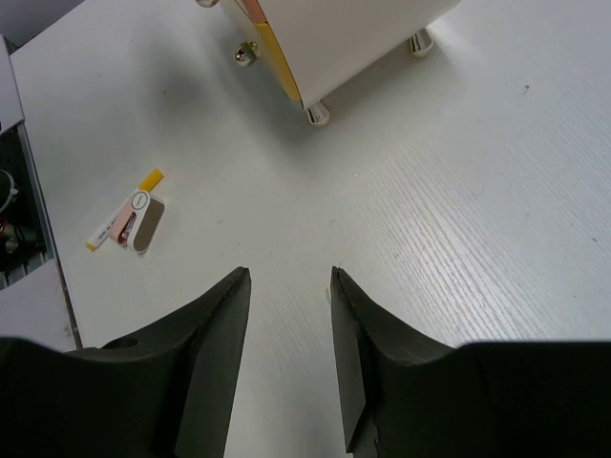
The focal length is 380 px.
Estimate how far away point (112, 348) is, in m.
0.070
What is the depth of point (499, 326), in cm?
30.5
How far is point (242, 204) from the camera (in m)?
0.400
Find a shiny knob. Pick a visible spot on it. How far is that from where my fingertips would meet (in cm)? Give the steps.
Where the fingertips would meet: pixel (289, 276), depth ≈ 14.9 cm
Shiny knob: pixel (246, 52), depth ≈ 36.9 cm
Forward = object depth - fingertip depth = 36.9 - 14.9 = 22.0 cm
Right of the fingertips ≈ -5.2 cm
Down from the fingertips ≈ -19.7 cm
Total distance = √(forward² + right² + down²) = √(22.0² + (-5.2)² + (-19.7)²) = 30.0 cm
